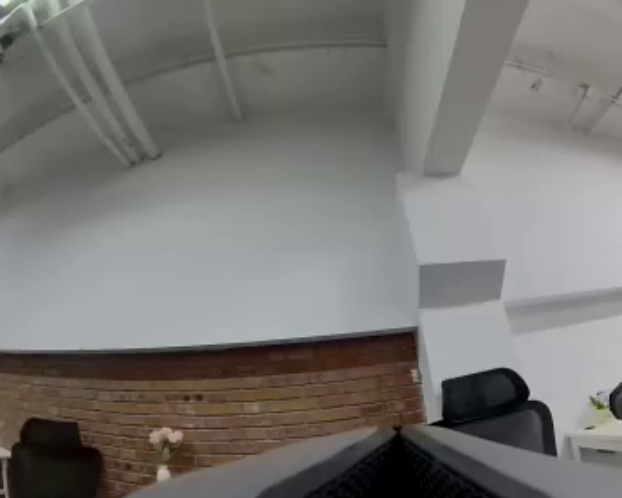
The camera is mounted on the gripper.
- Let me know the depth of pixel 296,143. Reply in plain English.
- Close to 1.93m.
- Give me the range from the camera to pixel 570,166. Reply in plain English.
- The depth is 1.50m.
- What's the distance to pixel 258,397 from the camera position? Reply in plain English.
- It's 1.20m away.
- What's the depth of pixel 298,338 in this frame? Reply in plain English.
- It's about 1.19m away.
